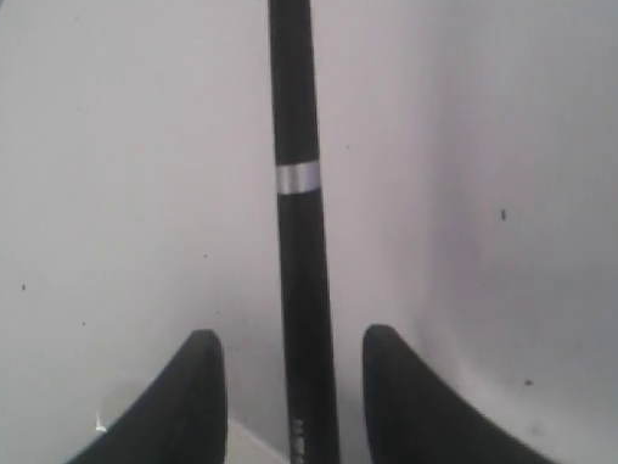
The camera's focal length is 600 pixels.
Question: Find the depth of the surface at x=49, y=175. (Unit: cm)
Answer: Maybe 26.6 centimetres.

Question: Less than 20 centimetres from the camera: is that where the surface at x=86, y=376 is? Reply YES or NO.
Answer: NO

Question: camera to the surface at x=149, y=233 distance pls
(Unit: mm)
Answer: Approximately 215 millimetres.

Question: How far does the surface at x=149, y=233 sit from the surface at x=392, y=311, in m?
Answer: Estimated: 0.105 metres.

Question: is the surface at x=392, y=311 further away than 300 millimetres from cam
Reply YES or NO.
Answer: NO

